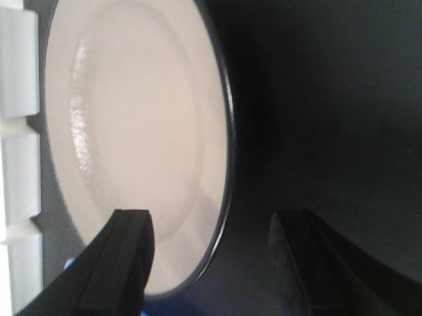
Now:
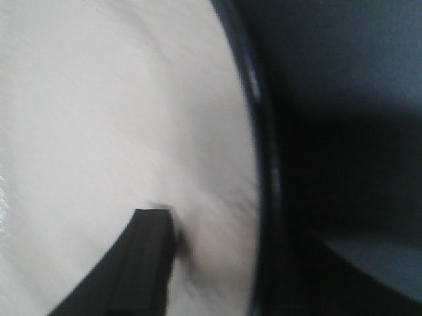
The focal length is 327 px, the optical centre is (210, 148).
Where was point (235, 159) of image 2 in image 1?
[221, 97]
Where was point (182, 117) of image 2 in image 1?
[193, 77]
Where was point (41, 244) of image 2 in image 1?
[112, 182]
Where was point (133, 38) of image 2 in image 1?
[165, 32]
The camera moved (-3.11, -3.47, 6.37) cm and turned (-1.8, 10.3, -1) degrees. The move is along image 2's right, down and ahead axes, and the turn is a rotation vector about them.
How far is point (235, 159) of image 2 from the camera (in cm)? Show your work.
In image 1: (221, 97)
Lens distortion: small
With the camera's turn undone = (221, 97) rotated by (1.8, -10.3, 1) degrees = (163, 86)
Parallax in y = 86 - 159 = -73 px
Pixels from centre = 86 - 148 = -62 px
Depth = (focal length · move down - pixels from centre · move ahead) / parallax = (327 · (-3.47) - (-62) · 6.37) / (-73) = (-1134.69 - (-394.94)) / (-73) = -739.75 / (-73) = 10.1 cm
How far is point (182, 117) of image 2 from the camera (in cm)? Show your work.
In image 1: (193, 77)
Lens distortion: small
With the camera's turn undone = (193, 77) rotated by (1.8, -10.3, 1) degrees = (134, 63)
Parallax in y = 63 - 117 = -54 px
Pixels from centre = 63 - 148 = -85 px
Depth = (focal length · move down - pixels from centre · move ahead) / parallax = (327 · (-3.47) - (-85) · 6.37) / (-54) = (-1134.69 - (-541.45)) / (-54) = -593.24 / (-54) = 11.0 cm
